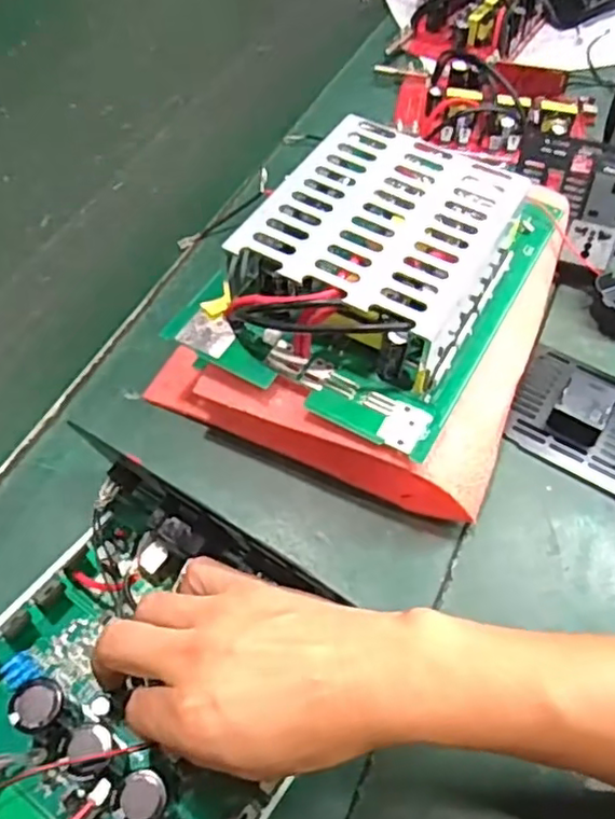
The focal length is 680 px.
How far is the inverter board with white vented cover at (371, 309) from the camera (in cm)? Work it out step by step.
Edge pixels: (468, 155), (319, 417)
Physical size: about 20.0 cm
Size in pixels = sqrt((468 - 319)^2 + (417 - 155)^2) = 301 px
Depth = focal length * physical size / size in pixels = 680 * 20.0 / 301 = 45.2 cm
